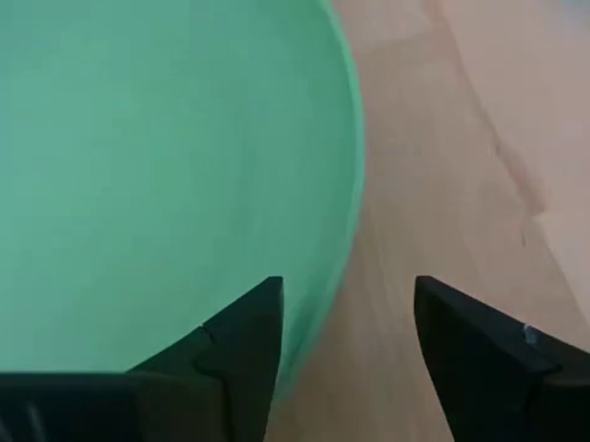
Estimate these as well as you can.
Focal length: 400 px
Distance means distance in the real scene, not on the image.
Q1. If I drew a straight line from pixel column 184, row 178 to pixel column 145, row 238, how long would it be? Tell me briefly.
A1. approx 2.8 cm

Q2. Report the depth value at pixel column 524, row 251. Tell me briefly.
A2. Estimated at 13.1 cm.

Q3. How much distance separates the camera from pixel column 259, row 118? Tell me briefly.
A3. Approximately 16.2 cm.

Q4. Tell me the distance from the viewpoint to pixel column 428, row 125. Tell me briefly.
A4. It's roughly 15.5 cm from the lens.

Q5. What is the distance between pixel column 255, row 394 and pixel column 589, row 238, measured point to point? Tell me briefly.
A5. Looks like 12.2 cm.

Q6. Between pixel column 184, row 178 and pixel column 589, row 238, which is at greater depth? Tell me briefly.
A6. Pixel column 184, row 178 is more distant.

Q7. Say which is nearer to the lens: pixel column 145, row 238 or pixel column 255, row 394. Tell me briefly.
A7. The closer one is pixel column 255, row 394.

